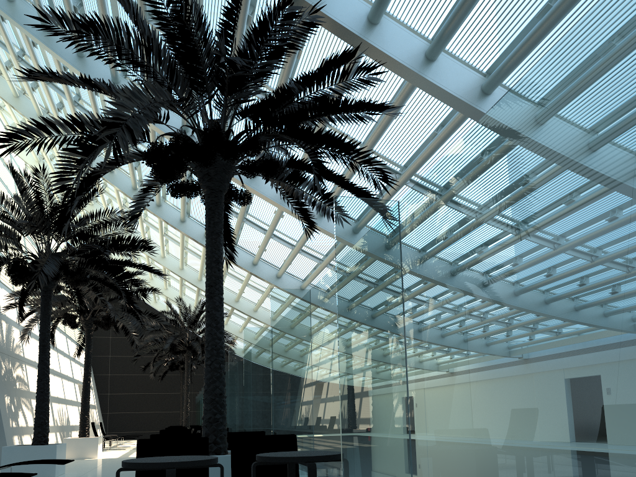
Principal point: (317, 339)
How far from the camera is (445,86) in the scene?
25.5 ft

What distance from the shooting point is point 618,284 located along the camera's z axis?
6.65 feet

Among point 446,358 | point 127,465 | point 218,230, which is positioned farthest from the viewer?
point 218,230

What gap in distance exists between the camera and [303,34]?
6.78 metres

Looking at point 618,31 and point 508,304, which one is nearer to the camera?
point 618,31

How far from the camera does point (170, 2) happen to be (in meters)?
6.56

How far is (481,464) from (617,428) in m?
0.99

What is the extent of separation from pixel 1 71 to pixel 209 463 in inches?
718

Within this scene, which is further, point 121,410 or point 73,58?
point 121,410

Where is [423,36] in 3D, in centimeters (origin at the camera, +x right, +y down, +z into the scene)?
(154, -440, 789)

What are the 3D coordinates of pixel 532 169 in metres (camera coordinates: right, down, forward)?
(1.00, -0.80, 2.53)

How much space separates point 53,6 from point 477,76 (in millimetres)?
10060

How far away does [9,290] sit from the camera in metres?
18.4

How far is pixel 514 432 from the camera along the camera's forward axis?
2641 mm

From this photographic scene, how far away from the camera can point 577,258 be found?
2.24 m

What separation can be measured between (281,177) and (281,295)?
2402 mm

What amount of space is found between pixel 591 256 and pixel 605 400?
0.57 metres

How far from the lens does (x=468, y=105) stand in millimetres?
7855

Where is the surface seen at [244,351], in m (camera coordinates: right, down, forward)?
(-1.27, 0.22, 9.33)

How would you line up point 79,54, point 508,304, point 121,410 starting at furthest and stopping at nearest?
1. point 121,410
2. point 79,54
3. point 508,304

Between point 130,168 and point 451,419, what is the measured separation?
1644 cm

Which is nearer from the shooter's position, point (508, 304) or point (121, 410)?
point (508, 304)

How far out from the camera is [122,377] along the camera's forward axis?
116 feet
